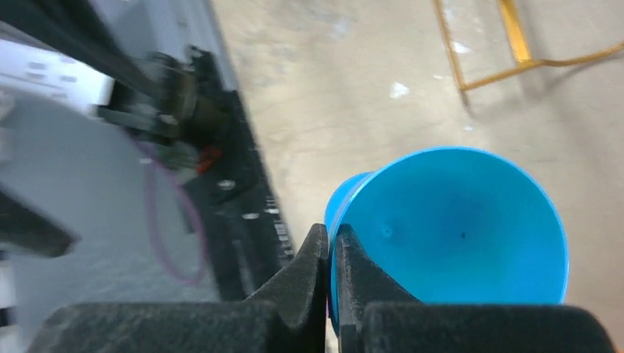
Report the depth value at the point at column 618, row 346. 307mm
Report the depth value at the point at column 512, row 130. 367mm
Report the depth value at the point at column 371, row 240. 166mm
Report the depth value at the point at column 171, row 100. 406mm
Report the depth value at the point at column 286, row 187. 471mm
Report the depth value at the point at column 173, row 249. 526mm
